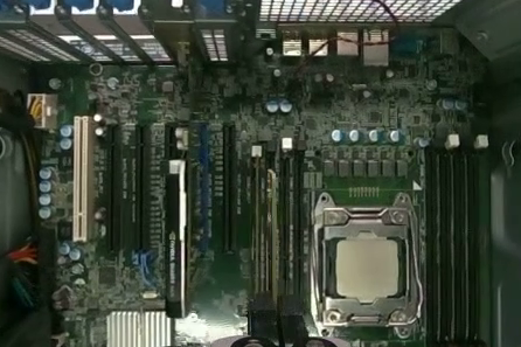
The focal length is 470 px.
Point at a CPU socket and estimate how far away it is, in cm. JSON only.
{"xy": [366, 250], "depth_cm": 32.1}
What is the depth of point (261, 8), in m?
0.27
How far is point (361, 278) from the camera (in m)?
0.32
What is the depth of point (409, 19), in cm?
29.1
